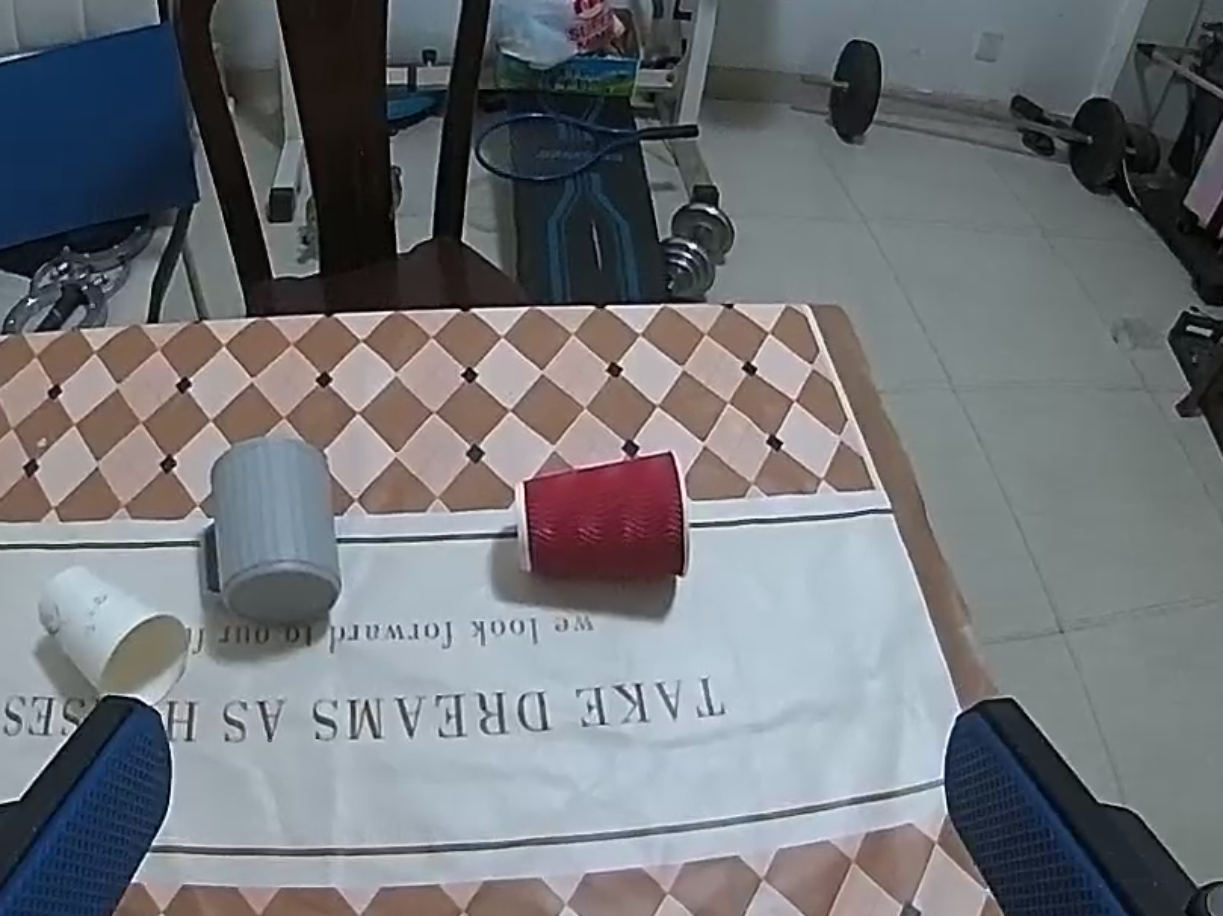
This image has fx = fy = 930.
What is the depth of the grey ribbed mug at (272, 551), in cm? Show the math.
Actual size ≈ 11.8 cm
Opposite edges: (272, 437), (272, 623)
Size in the image = 623 - 437 = 186 px
Distance = focal length * actual size / size in the image = 930 * 11.8 / 186 = 59.0 cm
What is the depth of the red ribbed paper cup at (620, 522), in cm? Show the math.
Actual size ≈ 10.4 cm
Opposite edges: (521, 536), (686, 513)
Size in the image = sqrt((686 - 521)^2 + (536 - 513)^2) = 167 px
Distance = focal length * actual size / size in the image = 930 * 10.4 / 167 = 57.9 cm
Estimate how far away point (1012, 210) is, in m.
2.336
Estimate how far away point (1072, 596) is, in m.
1.486
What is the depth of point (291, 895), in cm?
46.8
